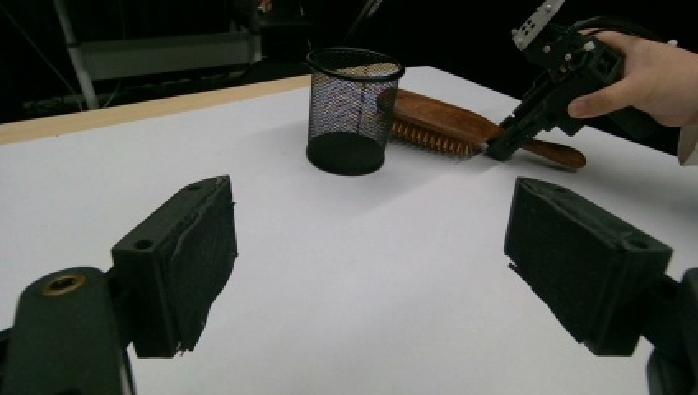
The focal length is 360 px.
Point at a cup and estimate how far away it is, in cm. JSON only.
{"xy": [354, 79], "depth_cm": 29.1}
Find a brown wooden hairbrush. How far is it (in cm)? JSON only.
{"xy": [442, 127], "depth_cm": 38.9}
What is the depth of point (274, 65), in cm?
123.7
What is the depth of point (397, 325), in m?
0.225
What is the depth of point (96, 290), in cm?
6.1
